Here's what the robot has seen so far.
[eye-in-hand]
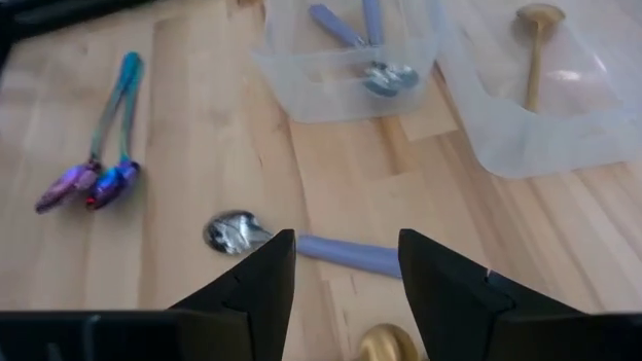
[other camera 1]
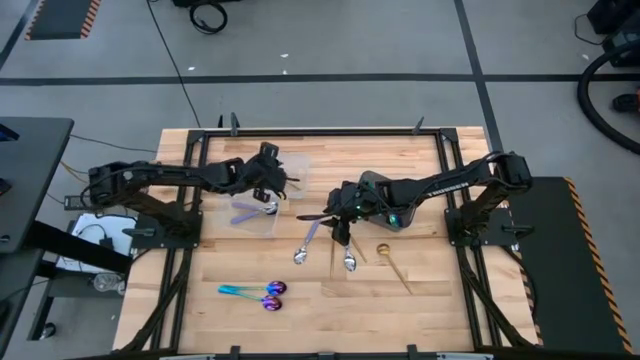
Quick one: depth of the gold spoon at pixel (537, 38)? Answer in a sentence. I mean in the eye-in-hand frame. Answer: That's 30.5 cm.
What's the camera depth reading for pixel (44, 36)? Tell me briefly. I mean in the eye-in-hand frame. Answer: Somewhere near 44.0 cm.
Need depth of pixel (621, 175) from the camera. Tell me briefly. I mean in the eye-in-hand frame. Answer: 23.8 cm.
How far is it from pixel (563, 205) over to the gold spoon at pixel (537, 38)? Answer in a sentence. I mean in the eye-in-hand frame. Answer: I'd say 16.6 cm.
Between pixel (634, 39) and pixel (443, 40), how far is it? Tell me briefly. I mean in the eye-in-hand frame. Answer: Looks like 15.7 cm.
